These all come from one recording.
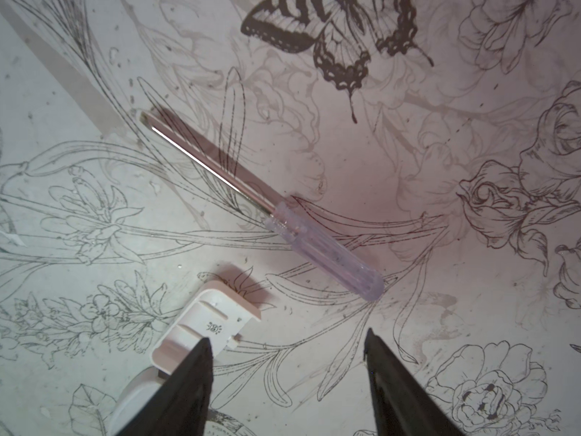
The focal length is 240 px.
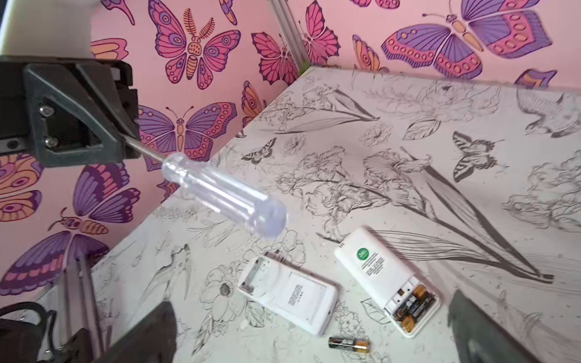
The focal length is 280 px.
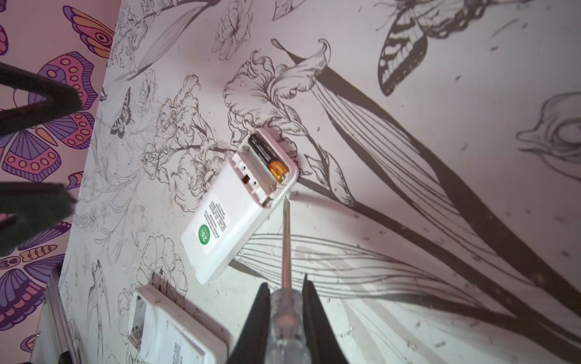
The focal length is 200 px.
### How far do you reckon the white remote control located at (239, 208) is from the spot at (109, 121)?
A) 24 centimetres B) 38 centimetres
B) 38 centimetres

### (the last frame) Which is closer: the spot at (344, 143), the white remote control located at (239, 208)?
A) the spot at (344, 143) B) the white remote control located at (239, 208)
A) the spot at (344, 143)

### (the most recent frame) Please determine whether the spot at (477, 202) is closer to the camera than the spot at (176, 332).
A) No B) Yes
B) Yes

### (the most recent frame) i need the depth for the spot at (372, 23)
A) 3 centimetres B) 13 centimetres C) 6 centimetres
B) 13 centimetres

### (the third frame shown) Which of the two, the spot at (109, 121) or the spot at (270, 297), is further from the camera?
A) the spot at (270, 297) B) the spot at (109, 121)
B) the spot at (109, 121)

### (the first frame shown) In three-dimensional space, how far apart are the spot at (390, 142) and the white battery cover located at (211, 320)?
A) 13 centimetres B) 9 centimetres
A) 13 centimetres

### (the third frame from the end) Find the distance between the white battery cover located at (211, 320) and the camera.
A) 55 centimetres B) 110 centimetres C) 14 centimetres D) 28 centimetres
C) 14 centimetres

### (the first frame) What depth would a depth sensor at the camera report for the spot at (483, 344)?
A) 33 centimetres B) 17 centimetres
B) 17 centimetres

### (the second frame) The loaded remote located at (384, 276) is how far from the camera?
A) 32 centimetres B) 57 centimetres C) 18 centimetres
A) 32 centimetres

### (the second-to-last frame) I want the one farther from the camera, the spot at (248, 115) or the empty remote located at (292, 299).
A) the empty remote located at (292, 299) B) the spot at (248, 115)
B) the spot at (248, 115)

